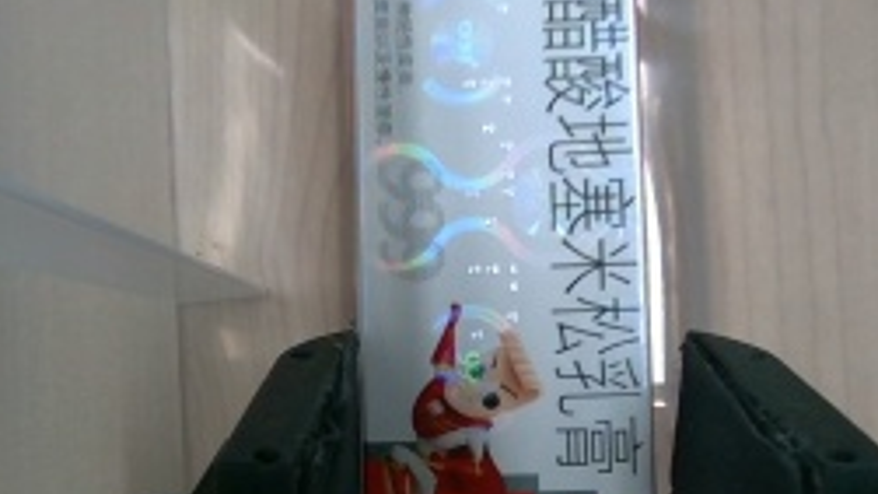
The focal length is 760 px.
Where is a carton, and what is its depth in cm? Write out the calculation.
Pixel: (512, 275)
Opposite edges: (362, 286), (646, 281)
Apparent size = sqrt((646 - 362)^2 + (286 - 281)^2) = 284 px
True size ≈ 3.4 cm
Distance from the camera = focal length * true size / apparent size = 760 * 3.4 / 284 = 9.1 cm
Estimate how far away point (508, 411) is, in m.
0.090
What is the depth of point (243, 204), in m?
0.130
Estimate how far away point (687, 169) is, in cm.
12.9
